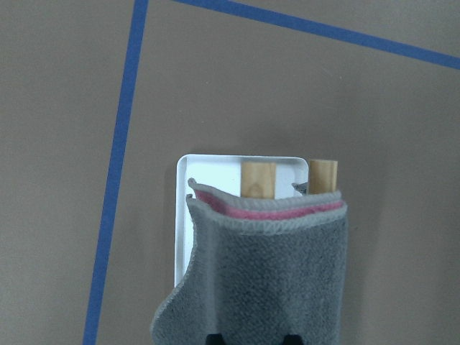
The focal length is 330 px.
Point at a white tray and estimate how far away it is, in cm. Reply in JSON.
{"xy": [216, 170], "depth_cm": 26.9}
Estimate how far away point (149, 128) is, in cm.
26.1
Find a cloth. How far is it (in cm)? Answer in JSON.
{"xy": [262, 280], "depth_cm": 13.7}
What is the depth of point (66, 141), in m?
0.253
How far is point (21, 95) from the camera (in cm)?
24.6
